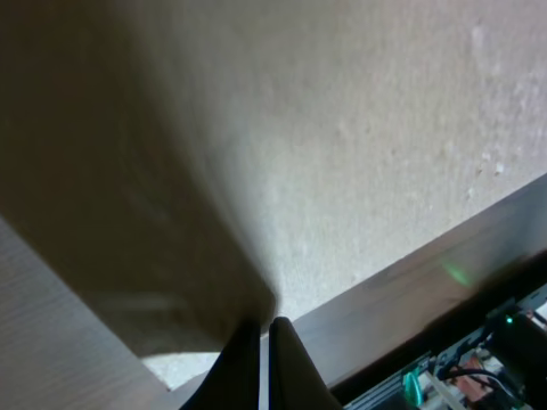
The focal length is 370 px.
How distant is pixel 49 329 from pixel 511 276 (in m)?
0.499

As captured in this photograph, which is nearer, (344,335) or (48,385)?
(48,385)

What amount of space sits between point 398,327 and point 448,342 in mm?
83

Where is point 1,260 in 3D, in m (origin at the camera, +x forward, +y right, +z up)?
(0.160, -0.121, -0.025)

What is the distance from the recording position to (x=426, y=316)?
1.359 ft

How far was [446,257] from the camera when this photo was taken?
0.358 meters

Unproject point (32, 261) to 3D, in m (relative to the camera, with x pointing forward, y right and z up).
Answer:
(0.167, -0.112, -0.026)

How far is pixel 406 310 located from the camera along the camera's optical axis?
0.380m

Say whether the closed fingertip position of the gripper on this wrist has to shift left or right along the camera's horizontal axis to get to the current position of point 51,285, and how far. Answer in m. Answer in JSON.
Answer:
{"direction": "left", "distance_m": 0.106}

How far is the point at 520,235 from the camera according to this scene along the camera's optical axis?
408mm

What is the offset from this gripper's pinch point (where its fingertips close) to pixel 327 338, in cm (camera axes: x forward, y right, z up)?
(24.3, 5.3, -8.8)

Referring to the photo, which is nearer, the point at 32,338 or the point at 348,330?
the point at 32,338

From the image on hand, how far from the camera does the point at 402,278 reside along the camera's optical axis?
1.113ft

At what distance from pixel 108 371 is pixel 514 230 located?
1.324ft

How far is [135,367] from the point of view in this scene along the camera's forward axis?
240mm

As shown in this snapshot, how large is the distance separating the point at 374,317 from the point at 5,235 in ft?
1.008

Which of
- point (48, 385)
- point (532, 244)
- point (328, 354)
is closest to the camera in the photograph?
point (48, 385)

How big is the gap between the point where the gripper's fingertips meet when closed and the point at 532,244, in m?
0.463

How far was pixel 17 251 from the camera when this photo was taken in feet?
0.528

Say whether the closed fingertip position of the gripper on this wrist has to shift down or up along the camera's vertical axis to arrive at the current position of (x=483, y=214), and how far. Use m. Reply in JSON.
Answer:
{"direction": "up", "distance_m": 0.025}

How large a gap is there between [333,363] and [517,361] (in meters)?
0.225

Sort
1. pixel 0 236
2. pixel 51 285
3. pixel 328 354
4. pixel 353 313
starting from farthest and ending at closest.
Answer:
pixel 328 354, pixel 353 313, pixel 51 285, pixel 0 236

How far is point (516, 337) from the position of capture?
0.433 metres

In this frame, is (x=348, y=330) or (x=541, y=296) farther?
(x=541, y=296)

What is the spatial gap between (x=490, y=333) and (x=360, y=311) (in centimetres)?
22.1

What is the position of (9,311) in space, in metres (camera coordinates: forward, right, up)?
(0.176, -0.130, -0.052)

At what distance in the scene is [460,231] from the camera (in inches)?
13.39
